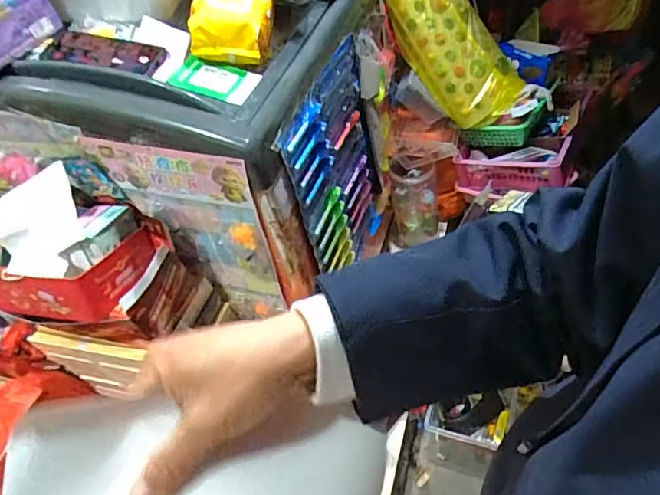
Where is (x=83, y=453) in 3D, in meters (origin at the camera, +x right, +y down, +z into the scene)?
(-0.127, 0.109, 0.316)

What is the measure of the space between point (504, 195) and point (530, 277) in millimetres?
1008

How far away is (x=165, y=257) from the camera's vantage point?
923 millimetres

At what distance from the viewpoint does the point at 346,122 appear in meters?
1.06

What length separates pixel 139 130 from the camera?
2.615ft

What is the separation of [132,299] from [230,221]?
7.11 inches

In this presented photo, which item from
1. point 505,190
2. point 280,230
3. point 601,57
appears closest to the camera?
point 280,230

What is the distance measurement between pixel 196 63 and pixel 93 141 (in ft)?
0.63

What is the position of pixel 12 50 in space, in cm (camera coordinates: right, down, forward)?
(-46.6, -30.1, 86.7)

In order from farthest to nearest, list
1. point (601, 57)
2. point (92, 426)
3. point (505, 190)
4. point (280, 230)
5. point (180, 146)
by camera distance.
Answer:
point (601, 57), point (505, 190), point (280, 230), point (180, 146), point (92, 426)

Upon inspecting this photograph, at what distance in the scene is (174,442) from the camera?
30.8cm

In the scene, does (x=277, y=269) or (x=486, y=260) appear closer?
(x=486, y=260)

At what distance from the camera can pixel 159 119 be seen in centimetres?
79.1

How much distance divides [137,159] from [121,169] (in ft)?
0.15

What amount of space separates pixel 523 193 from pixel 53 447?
3.753ft

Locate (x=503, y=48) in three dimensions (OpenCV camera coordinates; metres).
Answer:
(0.450, -0.515, 1.267)

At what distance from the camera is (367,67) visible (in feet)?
3.52

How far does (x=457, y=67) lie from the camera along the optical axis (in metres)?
1.21

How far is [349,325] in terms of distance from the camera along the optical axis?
0.32m

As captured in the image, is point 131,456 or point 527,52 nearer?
point 131,456

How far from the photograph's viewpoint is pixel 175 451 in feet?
1.01

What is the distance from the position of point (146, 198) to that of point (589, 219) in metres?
0.76

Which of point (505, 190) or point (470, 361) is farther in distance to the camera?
point (505, 190)
